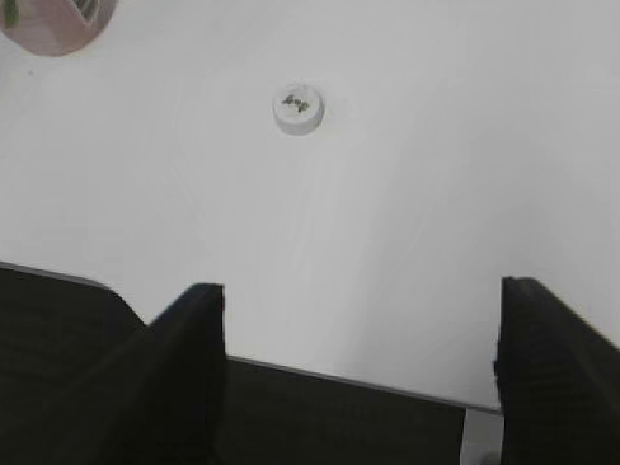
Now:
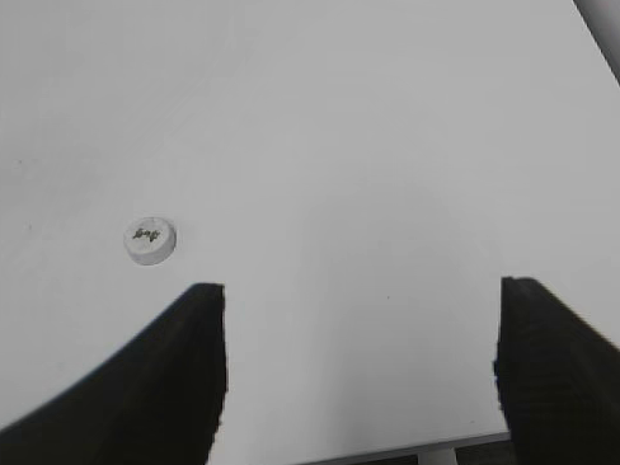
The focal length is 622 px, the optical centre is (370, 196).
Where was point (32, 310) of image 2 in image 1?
[173, 146]
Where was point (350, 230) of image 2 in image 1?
[505, 161]
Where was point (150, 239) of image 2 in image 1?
[299, 109]
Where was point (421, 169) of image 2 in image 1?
[606, 114]
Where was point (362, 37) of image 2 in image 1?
out of view
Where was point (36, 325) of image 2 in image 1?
[174, 162]
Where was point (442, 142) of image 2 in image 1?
out of view
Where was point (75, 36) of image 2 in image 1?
out of view
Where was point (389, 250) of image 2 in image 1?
[542, 196]
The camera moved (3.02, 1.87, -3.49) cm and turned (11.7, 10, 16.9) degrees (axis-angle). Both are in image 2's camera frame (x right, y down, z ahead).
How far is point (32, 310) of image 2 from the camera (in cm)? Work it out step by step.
Match in image 1: (173, 146)
Lens distortion: small
Corrected for the turn = (173, 146) rotated by (-11.7, -10, -16.9) degrees = (55, 355)
Shift in y = 355 − 310 = 45 px
Pixels from centre = 355 − 196 = 159 px
Depth = (focal length × move down − pixels from centre × move ahead) ÷ shift = (622 × 1.87 − 159 × (-3.49)) ÷ 45 = (1163.14 − (-554.91)) ÷ 45 = 1718.05 ÷ 45 = 38.2 cm
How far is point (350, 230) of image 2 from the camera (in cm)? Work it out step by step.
Match in image 1: (505, 161)
Lens distortion: small
Corrected for the turn = (505, 161) rotated by (-11.7, -10, -16.9) degrees = (399, 265)
Shift in x = 399 − 350 = 49 px
Pixels from centre = 399 − 370 = 29 px
Depth = (focal length × move right − pixels from centre × move ahead) ÷ shift = (622 × 3.02 − 29 × (-3.49)) ÷ 49 = (1878.44 − (-101.21)) ÷ 49 = 1979.65 ÷ 49 = 40.4 cm
